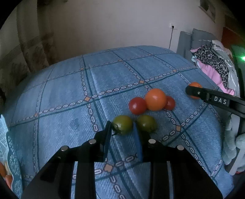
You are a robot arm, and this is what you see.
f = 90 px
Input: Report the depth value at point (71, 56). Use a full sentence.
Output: The image puts point (71, 56) at a depth of 0.860m.
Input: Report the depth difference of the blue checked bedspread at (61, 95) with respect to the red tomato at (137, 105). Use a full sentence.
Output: From the viewpoint, the blue checked bedspread at (61, 95) is farther than the red tomato at (137, 105) by approximately 0.037m.
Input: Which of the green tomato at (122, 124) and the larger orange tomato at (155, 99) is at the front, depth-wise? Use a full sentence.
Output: In the depth comparison of the green tomato at (122, 124) and the larger orange tomato at (155, 99), the closer one is the green tomato.
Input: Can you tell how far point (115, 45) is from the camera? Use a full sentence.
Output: Relative to the camera, point (115, 45) sits at a depth of 0.956m.
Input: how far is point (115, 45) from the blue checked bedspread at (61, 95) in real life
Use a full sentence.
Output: Going straight from the blue checked bedspread at (61, 95) to point (115, 45) covers 1.001m.
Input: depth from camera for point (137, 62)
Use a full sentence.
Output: From the lens, point (137, 62) is about 0.279m away.
